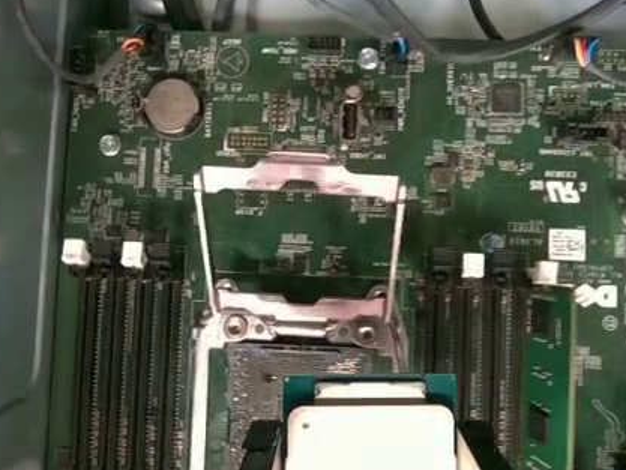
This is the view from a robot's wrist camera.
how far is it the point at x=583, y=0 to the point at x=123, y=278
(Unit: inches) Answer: They're about 8.1 inches apart.
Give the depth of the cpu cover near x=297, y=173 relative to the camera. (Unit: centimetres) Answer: 21.6 centimetres or so.
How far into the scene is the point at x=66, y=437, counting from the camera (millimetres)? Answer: That's 219 millimetres.
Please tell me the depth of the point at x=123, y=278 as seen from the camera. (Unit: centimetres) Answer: Around 21.5 centimetres.
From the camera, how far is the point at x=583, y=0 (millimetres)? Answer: Estimated at 228 millimetres.
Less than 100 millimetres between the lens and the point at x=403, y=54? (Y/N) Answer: N.
